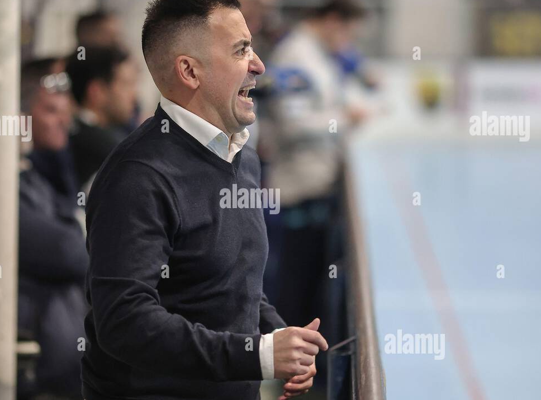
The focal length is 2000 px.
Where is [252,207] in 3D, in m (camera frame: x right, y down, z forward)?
(-0.04, 0.02, 4.57)

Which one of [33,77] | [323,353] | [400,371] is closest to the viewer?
[323,353]

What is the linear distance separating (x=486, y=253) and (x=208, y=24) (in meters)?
16.5

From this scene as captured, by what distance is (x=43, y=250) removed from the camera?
912 cm

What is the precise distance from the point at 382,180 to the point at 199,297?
26.6 m

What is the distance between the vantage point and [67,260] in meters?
9.11

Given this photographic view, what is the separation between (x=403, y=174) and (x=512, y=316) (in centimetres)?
1581

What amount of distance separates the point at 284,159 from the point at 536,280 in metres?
4.90

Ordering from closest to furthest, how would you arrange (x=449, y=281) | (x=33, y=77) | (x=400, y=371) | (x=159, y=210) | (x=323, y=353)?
1. (x=159, y=210)
2. (x=323, y=353)
3. (x=33, y=77)
4. (x=400, y=371)
5. (x=449, y=281)

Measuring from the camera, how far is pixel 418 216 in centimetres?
2488

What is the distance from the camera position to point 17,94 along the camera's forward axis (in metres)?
8.52

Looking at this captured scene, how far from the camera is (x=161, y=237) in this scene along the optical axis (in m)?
4.07

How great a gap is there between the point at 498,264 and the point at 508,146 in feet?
60.5

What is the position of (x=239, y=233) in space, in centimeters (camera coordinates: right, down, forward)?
(-7, 7, 443)

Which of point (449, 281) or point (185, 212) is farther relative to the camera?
point (449, 281)

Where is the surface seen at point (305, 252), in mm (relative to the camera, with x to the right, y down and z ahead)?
(248, 372, 14164)

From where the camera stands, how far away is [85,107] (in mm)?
11099

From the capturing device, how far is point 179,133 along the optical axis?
4.36 meters

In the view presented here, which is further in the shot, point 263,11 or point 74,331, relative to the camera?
point 263,11

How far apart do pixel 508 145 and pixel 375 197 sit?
10.9 meters

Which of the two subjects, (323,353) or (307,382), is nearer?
(307,382)

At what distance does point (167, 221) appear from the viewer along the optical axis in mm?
4146

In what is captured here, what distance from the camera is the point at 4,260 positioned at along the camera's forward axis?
849 cm
